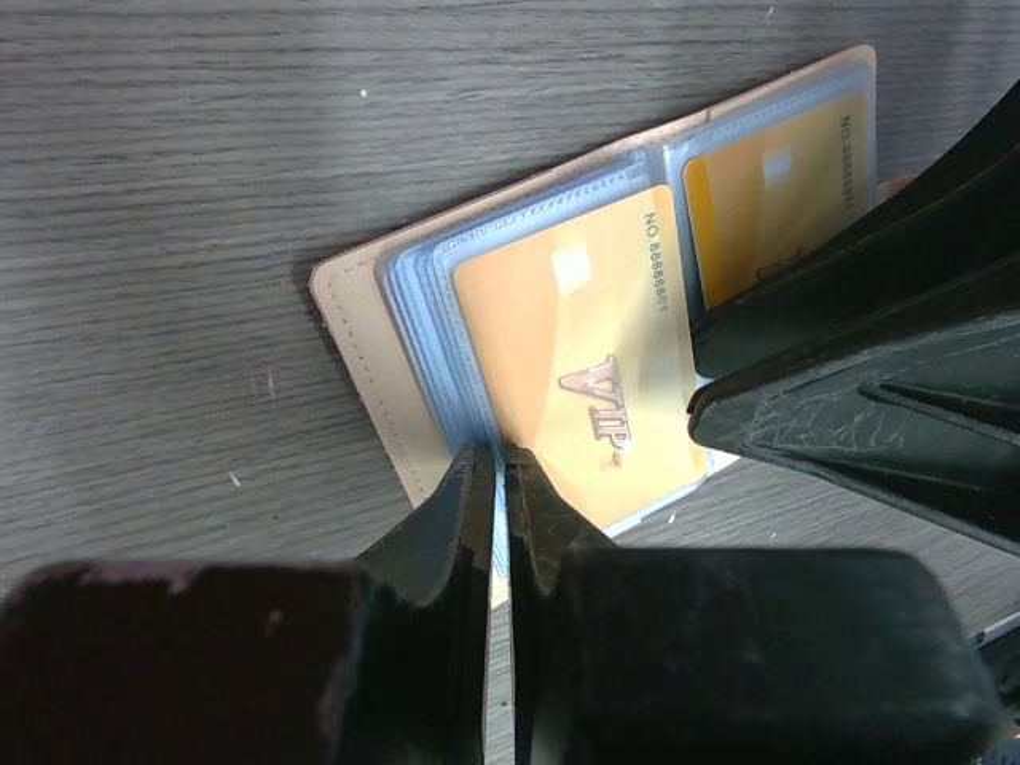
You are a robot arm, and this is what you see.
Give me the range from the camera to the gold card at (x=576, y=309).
0.143 metres
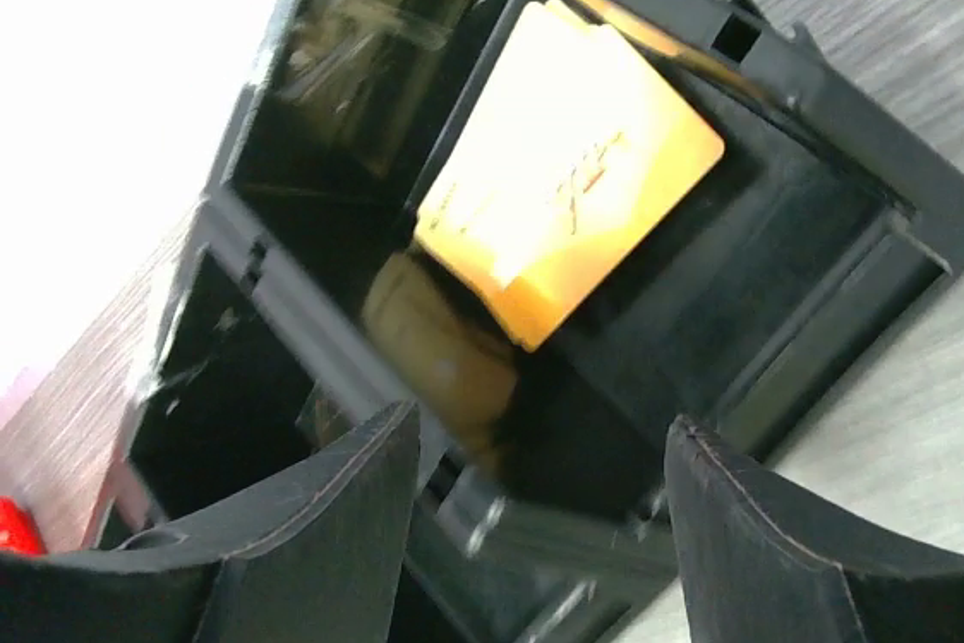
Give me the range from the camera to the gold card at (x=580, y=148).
0.196 metres
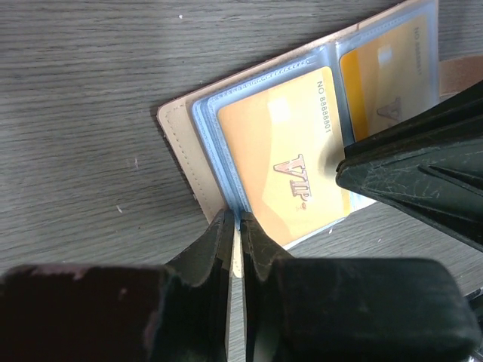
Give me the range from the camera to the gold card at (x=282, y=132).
0.139 metres
